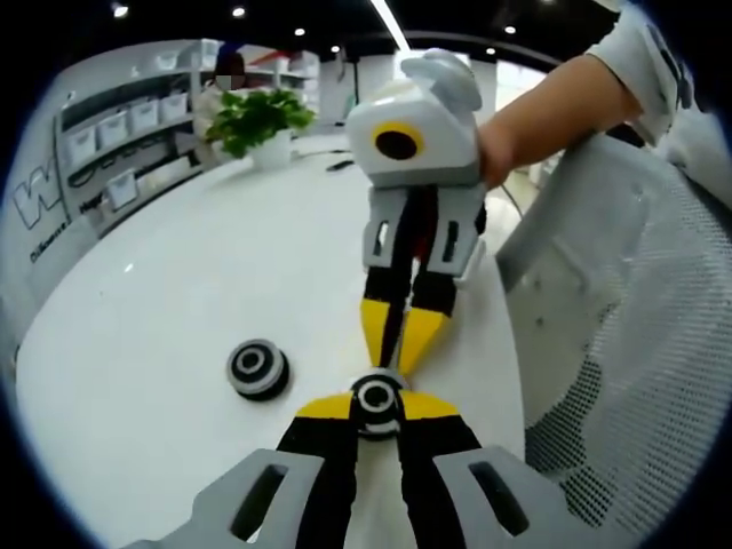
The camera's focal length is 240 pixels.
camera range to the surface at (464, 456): 54 mm
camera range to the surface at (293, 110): 584 mm
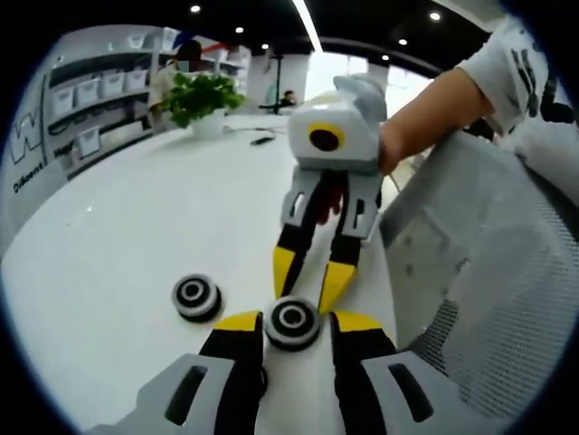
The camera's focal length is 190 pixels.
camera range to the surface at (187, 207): 272 mm
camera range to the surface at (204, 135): 669 mm
